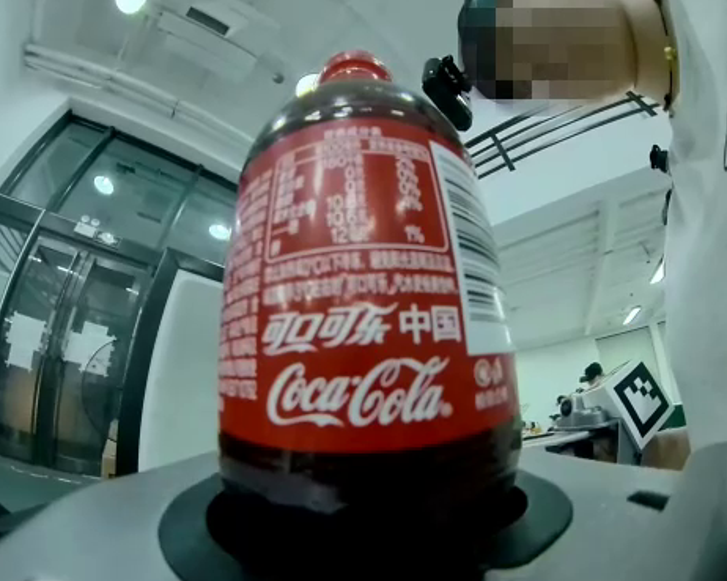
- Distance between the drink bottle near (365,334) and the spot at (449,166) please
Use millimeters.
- 90 millimeters
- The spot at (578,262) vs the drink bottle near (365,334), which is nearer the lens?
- The drink bottle near (365,334)
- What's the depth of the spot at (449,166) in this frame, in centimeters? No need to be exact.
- 11 centimeters
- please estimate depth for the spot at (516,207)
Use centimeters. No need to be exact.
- 169 centimeters
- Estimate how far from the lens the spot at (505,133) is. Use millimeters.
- 1940 millimeters
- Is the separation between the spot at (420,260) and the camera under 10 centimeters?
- Yes
